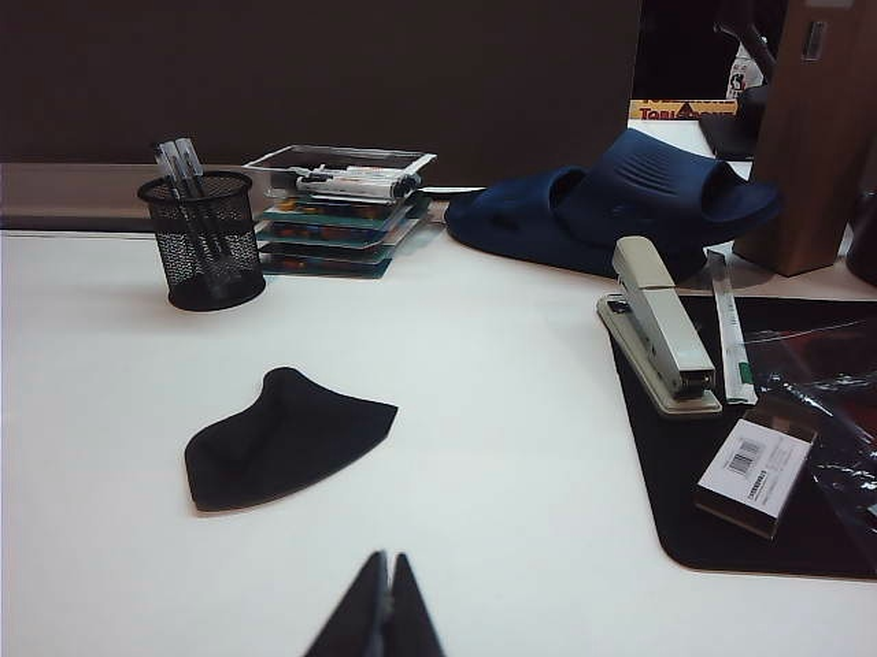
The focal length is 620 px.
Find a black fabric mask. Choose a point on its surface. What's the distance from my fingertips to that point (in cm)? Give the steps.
Where the fingertips would meet: at (388, 568), depth ≈ 9.6 cm
Black fabric mask: at (303, 430), depth ≈ 38.1 cm
Forward = object depth − fingertip depth = 38.1 − 9.6 = 28.5 cm
Right of the fingertips ≈ -7.8 cm
Down from the fingertips ≈ 2.6 cm
Straight-line distance = √(forward² + right² + down²) = √(28.5² + (-7.8)² + 2.6²) = 29.7 cm
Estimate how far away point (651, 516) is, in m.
0.321
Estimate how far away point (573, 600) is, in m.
0.279
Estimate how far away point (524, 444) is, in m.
0.373
